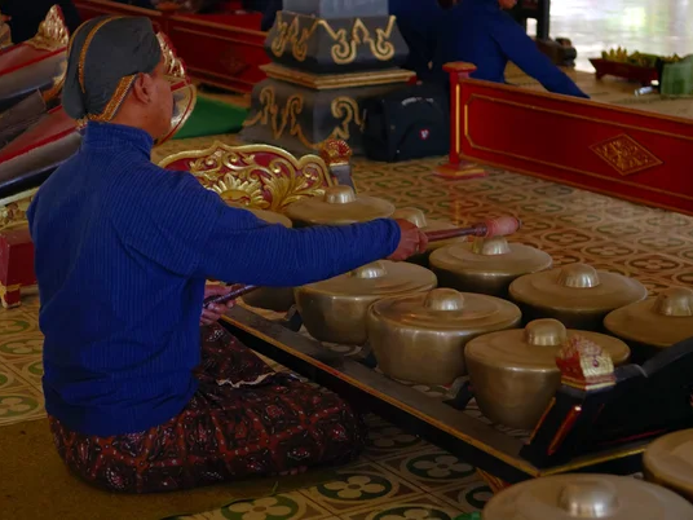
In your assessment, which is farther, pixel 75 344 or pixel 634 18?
pixel 634 18

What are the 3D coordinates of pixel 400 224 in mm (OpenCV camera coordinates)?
(95, -63, 2205)

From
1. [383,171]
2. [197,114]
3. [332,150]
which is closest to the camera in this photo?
[332,150]

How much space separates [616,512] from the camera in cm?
152

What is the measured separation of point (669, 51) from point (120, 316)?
8.09m

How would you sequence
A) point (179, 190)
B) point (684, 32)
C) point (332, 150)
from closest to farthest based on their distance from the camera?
1. point (179, 190)
2. point (332, 150)
3. point (684, 32)

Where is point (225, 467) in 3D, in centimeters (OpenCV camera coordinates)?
(-22, 38, 226)

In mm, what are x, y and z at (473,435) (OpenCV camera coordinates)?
(208, 286, 2040)

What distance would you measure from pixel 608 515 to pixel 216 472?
94 centimetres

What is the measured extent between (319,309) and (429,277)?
23 cm

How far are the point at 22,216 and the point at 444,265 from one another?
6.78ft

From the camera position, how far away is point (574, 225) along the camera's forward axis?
4401mm

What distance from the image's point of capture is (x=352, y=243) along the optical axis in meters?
2.10

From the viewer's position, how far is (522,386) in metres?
2.00

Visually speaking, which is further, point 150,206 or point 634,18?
point 634,18

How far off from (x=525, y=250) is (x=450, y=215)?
190cm

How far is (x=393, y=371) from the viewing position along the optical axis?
7.46 feet

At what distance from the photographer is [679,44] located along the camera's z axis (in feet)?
32.9

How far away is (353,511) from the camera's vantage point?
7.23 feet

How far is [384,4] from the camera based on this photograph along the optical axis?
570 centimetres

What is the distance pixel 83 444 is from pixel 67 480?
0.47ft

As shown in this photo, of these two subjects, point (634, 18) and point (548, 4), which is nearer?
point (548, 4)

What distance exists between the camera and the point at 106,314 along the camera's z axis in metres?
2.11
